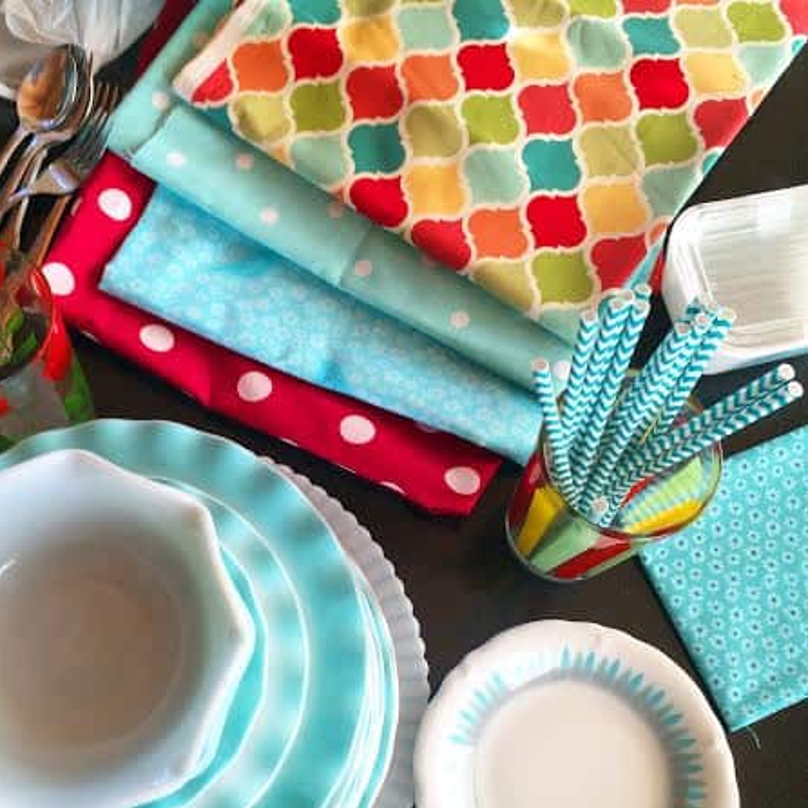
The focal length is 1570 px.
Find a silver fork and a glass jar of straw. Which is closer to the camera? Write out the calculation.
Silver fork: pixel (62, 203), depth ≈ 78.9 cm
Glass jar of straw: pixel (616, 540), depth ≈ 68.9 cm
Depths: 68.9 < 78.9
Closer: glass jar of straw
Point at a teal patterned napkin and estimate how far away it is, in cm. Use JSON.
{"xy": [308, 328], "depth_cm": 76.1}
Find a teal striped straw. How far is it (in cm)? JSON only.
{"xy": [598, 392], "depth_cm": 64.2}
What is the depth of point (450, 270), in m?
0.76
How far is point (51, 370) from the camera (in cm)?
71.4
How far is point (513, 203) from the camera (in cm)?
75.5
